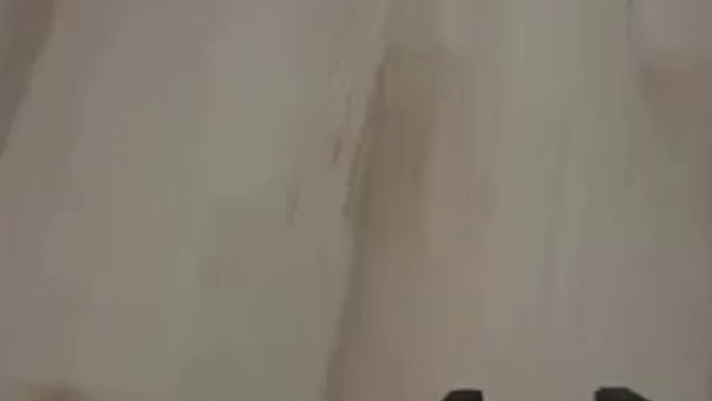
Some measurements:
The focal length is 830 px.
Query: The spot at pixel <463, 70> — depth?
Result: It's 29.8 centimeters away.
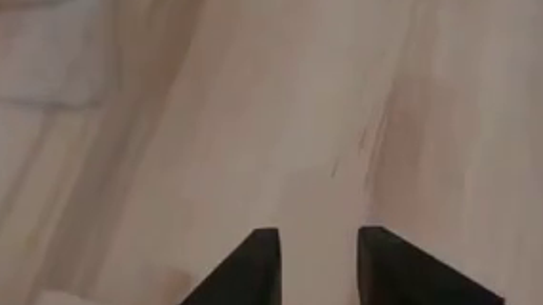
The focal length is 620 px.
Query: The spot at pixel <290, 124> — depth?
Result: It's 31.7 centimeters away.
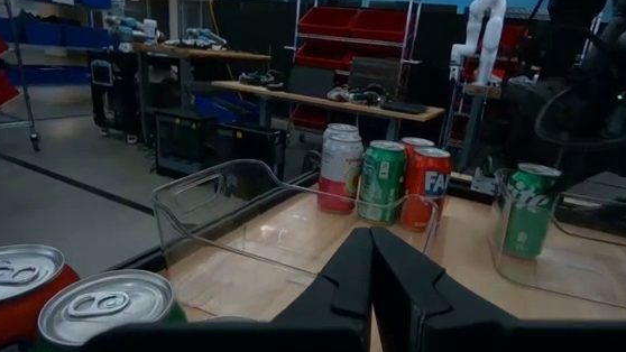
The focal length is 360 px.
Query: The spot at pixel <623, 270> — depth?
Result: It's 47.9 centimeters away.
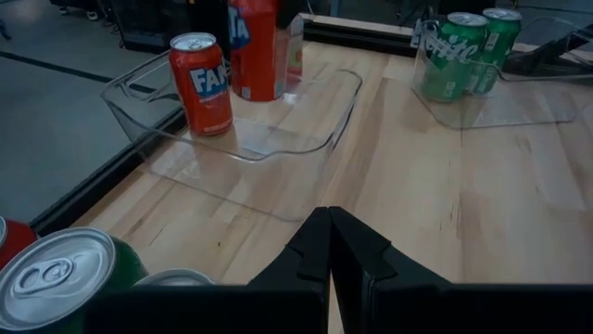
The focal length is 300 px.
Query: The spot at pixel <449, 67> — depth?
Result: It's 45.0 centimeters away.
